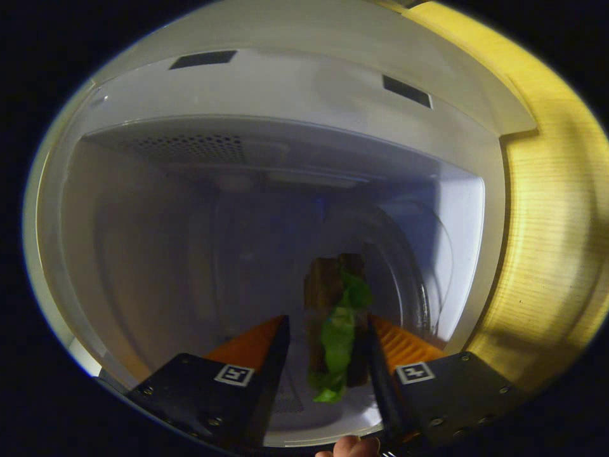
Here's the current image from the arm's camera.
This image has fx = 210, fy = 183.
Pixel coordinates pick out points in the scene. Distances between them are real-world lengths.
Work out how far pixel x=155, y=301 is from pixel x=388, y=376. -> 16.4 centimeters
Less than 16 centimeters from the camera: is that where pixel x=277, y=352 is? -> yes
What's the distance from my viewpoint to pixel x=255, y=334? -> 10.6 centimeters
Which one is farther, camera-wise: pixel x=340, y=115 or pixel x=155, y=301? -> pixel x=155, y=301
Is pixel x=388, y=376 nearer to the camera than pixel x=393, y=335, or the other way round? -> pixel x=388, y=376
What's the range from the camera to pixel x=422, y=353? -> 6.9 centimeters
